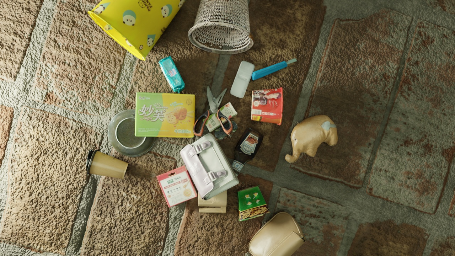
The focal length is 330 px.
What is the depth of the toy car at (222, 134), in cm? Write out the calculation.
Edge pixels: (214, 136), (237, 124)
True size: about 9.4 cm
Size in pixels = sqrt((237 - 214)^2 + (136 - 124)^2) = 26 px
Depth = focal length * true size / size in pixels = 330 * 9.4 / 26 = 119.3 cm
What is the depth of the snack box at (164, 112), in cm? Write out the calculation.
Edge pixels: (135, 114), (195, 114)
True size: about 21.5 cm
Size in pixels = 195 - 135 = 60 px
Depth = focal length * true size / size in pixels = 330 * 21.5 / 60 = 118.2 cm
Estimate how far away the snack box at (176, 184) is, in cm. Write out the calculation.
Edge pixels: (171, 170), (184, 202)
True size: about 12.7 cm
Size in pixels = sqrt((184 - 171)^2 + (202 - 170)^2) = 35 px
Depth = focal length * true size / size in pixels = 330 * 12.7 / 35 = 119.7 cm
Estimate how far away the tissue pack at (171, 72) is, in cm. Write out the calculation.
Edge pixels: (163, 58), (180, 92)
True size: about 13.7 cm
Size in pixels = sqrt((180 - 163)^2 + (92 - 58)^2) = 38 px
Depth = focal length * true size / size in pixels = 330 * 13.7 / 38 = 119.0 cm
